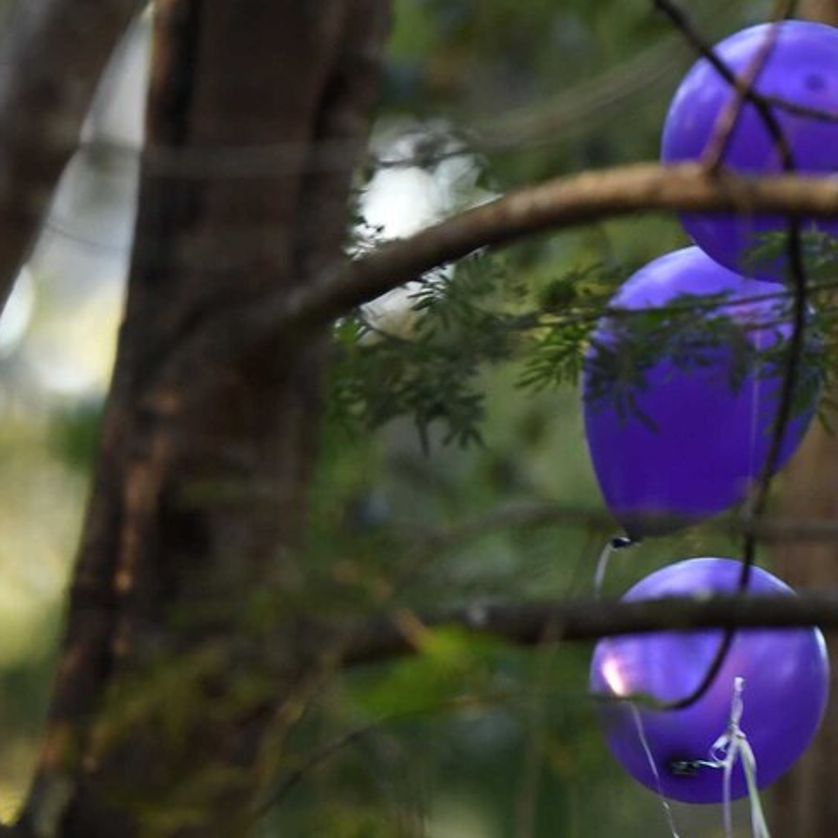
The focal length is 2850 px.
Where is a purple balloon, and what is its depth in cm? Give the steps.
Position in the image: (688, 399)
Edges: (647, 534), (723, 268)
Apparent size = sqrt((723 - 647)^2 + (534 - 268)^2) = 277 px
Actual size ≈ 28.0 cm
Distance = focal length * actual size / apparent size = 2850 * 28.0 / 277 = 288.1 cm
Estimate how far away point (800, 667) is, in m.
2.85
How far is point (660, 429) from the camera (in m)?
2.90
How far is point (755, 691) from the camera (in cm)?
281.3
